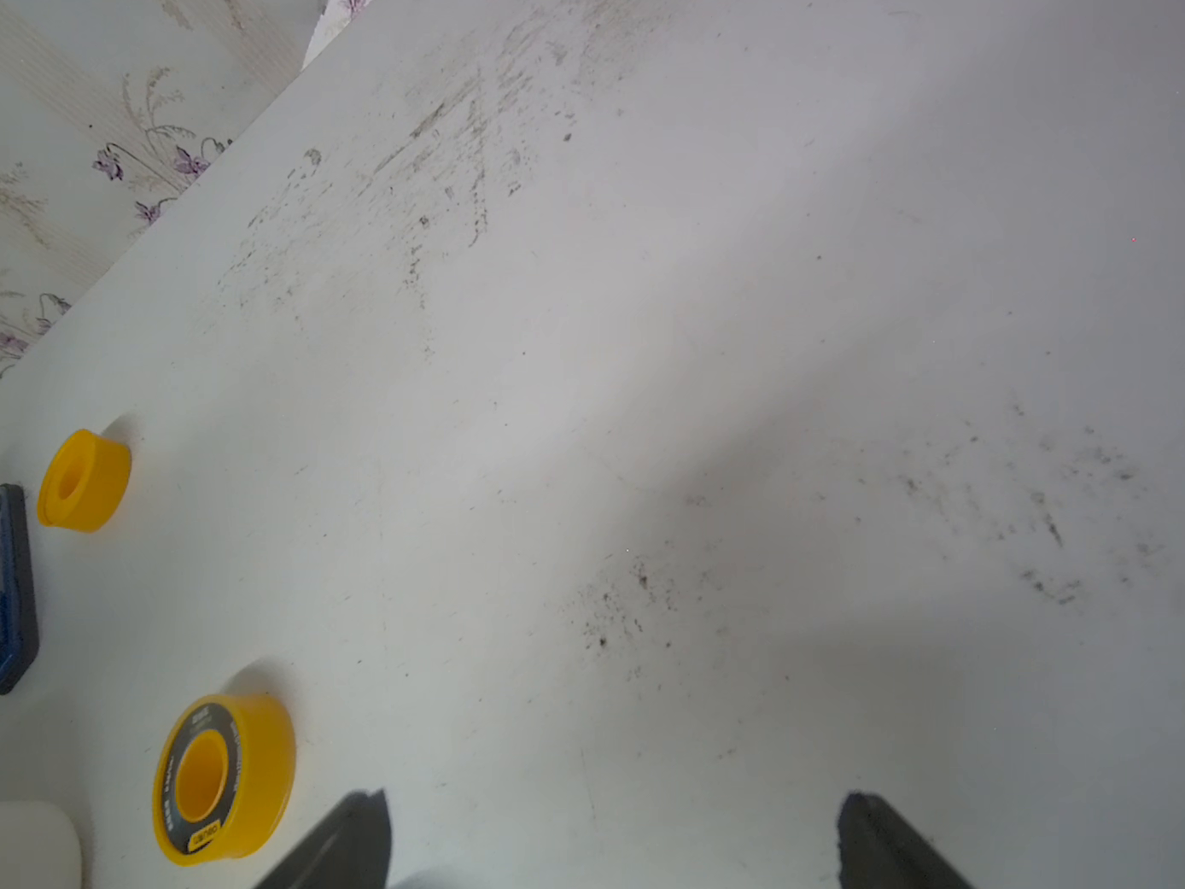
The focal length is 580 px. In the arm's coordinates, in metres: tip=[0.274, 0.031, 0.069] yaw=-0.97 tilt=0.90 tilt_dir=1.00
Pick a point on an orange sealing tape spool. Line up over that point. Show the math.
Orange sealing tape spool: pixel (84, 482)
Spot straight below the gripper: (712, 786)
Error right in the image ≈ -0.351 m
Error up in the image ≈ 0.129 m
Image right, in the arm's axes = (cos(yaw), sin(yaw)) = (cos(-0.97), sin(-0.97)) = (0.565, -0.825)
Image up, in the arm's axes = (-sin(yaw), cos(yaw)) = (0.825, 0.565)
Move = error right × image right + error up × image up = -0.351 × (0.565, -0.825) + 0.129 × (0.825, 0.565) = (-0.092, 0.362) m
Goal = tip + move = (0.274, 0.031) + (-0.092, 0.362) = (0.182, 0.393) m
Distance to move = √((-0.092)² + 0.362²) = 0.374 m
Lined up before the move (within 0.02 m)? 0.374 ≥ 0.02, so no
